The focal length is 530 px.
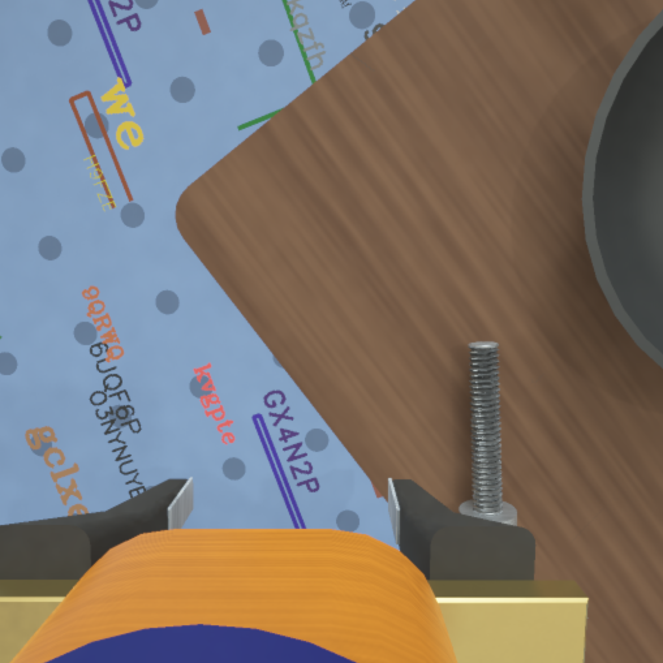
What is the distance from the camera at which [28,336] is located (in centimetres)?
19.4

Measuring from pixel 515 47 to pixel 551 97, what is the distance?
0.065 feet

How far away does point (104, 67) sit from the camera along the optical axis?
18.3 centimetres

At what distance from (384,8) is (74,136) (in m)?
0.11

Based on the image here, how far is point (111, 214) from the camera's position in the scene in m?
0.19

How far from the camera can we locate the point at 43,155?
18.7 cm

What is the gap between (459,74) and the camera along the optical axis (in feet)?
0.57

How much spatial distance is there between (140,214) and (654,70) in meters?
0.17

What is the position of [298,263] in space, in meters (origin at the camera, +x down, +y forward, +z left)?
(-0.023, 0.185, 0.011)

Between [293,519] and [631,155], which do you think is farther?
[293,519]

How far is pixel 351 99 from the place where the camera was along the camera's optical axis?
17.8 cm

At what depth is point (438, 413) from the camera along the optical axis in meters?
0.19

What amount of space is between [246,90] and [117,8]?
51 millimetres

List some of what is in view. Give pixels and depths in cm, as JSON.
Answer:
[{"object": "bolt", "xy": [486, 438], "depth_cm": 17.4}]

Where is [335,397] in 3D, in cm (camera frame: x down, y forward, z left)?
(2.4, 18.9, -0.1)

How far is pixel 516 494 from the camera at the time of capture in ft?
0.62
